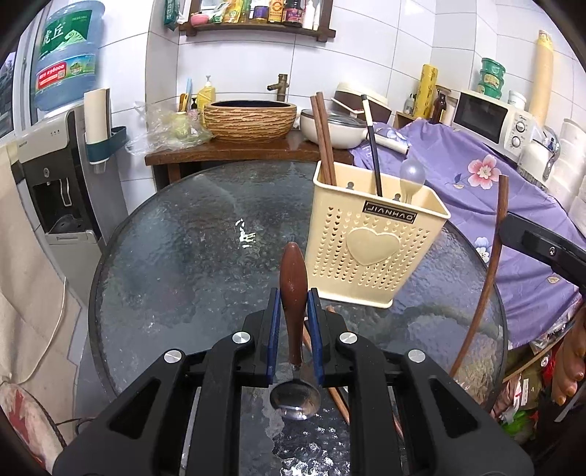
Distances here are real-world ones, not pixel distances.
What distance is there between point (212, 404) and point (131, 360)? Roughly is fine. around 22 cm
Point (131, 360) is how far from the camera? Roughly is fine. around 18 cm
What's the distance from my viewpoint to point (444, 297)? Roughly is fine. around 30 cm
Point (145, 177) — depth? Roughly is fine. around 75 cm
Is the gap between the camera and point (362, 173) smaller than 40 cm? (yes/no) yes
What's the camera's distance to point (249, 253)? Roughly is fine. around 34 cm
